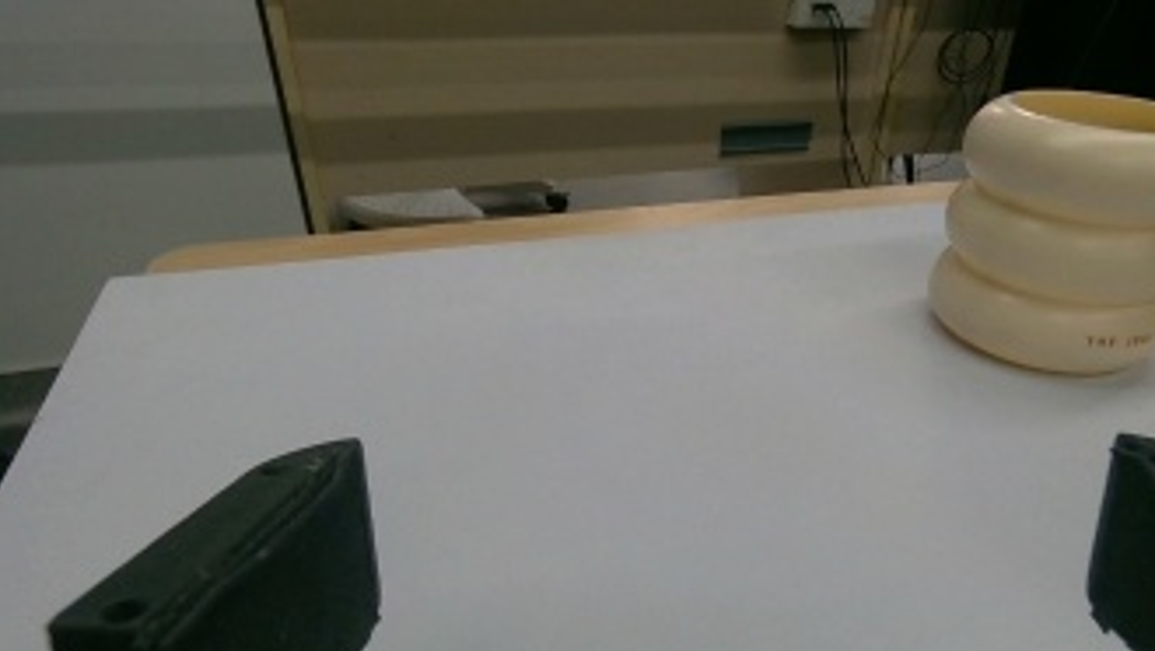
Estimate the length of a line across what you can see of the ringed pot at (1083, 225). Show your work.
Real span ~ 12.9 cm
Opposite edges: (1050, 374), (1119, 95)
Apparent span = sqrt((1119 - 1050)**2 + (374 - 95)**2) = 287 px
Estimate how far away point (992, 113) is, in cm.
30.5
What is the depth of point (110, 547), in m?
0.219
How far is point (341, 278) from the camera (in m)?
0.378
